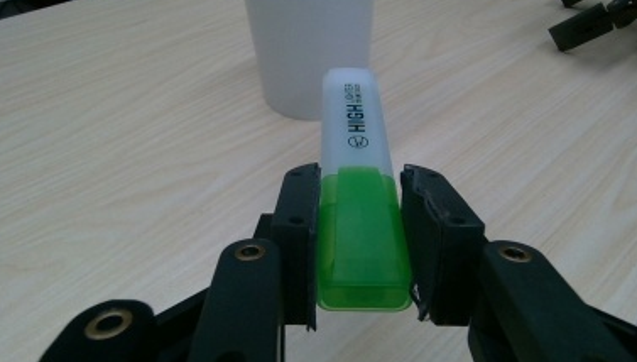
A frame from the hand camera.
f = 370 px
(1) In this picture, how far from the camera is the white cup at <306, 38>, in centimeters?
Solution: 21.8 cm
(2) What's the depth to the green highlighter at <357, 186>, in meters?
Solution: 0.103 m
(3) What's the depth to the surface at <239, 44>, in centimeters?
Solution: 34.6 cm
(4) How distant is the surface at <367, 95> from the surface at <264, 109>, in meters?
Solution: 0.129 m
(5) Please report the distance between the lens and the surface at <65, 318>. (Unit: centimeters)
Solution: 18.0 cm
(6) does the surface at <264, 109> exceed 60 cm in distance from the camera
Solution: no
